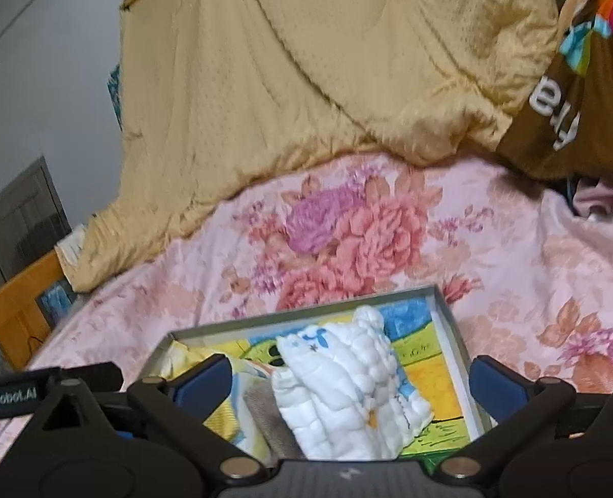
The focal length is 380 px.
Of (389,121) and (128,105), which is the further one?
(128,105)

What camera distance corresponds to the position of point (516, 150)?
1.504 ft

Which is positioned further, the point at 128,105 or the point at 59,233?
the point at 59,233

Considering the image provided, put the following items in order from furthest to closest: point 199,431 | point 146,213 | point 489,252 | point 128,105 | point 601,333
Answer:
point 128,105
point 146,213
point 489,252
point 601,333
point 199,431

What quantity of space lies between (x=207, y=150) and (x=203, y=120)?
3.19 inches

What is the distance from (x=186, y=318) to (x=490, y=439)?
530 mm

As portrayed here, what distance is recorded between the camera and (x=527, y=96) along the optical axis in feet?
1.575

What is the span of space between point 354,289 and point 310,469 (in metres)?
0.461

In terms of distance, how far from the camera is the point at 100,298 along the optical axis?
0.580 metres

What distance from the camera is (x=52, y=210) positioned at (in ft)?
4.690

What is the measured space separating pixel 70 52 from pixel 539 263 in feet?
5.410

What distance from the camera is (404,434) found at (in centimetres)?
25.1

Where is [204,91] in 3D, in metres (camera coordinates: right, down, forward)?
(-0.243, -0.365, 0.801)

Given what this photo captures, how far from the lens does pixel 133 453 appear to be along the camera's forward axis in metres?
0.055

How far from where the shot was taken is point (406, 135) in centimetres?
55.6

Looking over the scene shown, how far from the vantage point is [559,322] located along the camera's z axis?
292 millimetres

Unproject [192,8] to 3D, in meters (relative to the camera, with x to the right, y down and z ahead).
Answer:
(-0.353, -0.699, 0.901)

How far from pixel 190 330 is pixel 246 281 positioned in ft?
0.402

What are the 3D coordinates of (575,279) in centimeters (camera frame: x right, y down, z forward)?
(27.6, 2.9, 31.7)

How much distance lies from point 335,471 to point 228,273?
552 millimetres

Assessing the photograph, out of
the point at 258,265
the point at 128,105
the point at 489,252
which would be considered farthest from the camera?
the point at 128,105

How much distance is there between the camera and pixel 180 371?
0.445 metres
